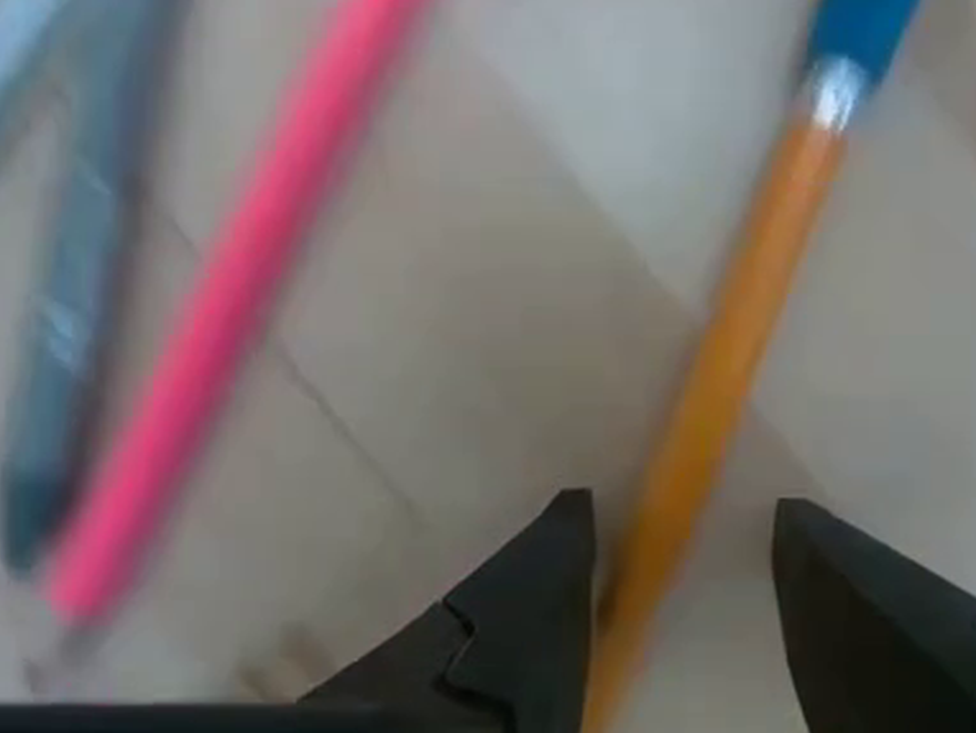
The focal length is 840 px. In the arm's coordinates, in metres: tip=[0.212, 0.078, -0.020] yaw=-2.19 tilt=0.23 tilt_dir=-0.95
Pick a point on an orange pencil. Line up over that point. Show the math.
Orange pencil: pixel (737, 346)
Going straight down, the gripper lands at: (686, 533)
Offset right in the image ≈ 0.006 m
Offset up in the image ≈ 0.025 m
Image right, in the arm's axes = (cos(yaw), sin(yaw)) = (cos(-2.19), sin(-2.19)) = (-0.580, -0.814)
Image up, in the arm's axes = (-sin(yaw), cos(yaw)) = (0.814, -0.580)
Move = offset right · image right + offset up · image up = 0.006 · (-0.580, -0.814) + 0.025 · (0.814, -0.580) = (0.017, -0.019) m
Target = tip + move = (0.212, 0.078) + (0.017, -0.019) = (0.229, 0.059) m
Length of the move = √(0.017² + (-0.019)²) = 0.025 m
Lined up before the move (within 0.02 m)? 0.025 ≥ 0.02, so no
